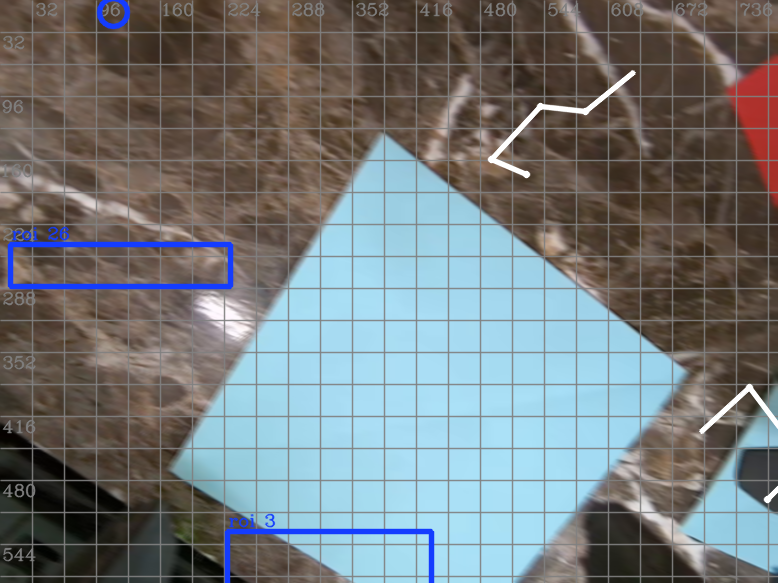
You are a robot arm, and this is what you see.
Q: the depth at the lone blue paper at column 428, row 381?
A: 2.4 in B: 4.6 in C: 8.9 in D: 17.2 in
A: C
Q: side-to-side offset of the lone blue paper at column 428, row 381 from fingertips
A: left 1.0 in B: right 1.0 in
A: B
